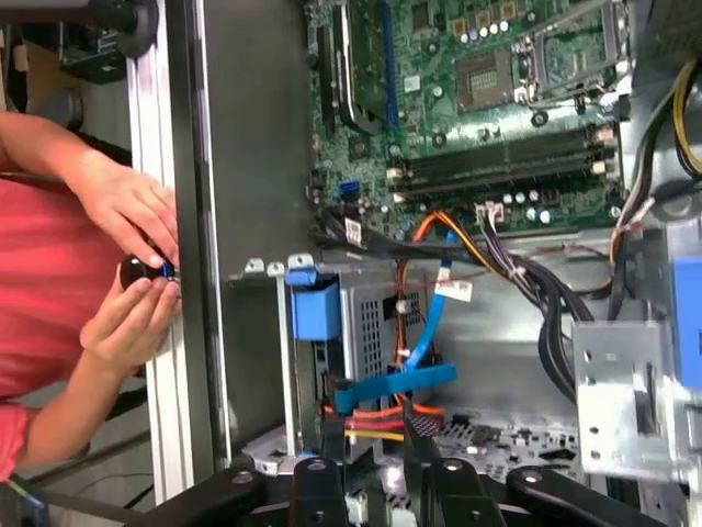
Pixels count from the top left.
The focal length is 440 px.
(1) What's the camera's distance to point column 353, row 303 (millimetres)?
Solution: 258 millimetres
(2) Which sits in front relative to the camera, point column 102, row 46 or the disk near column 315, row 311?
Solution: The disk near column 315, row 311
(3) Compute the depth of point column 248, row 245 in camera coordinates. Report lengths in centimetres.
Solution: 31 centimetres
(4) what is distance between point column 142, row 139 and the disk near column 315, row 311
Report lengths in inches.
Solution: 18 inches
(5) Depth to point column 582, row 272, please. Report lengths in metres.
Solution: 0.32 metres
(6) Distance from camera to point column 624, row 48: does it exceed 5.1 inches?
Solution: Yes
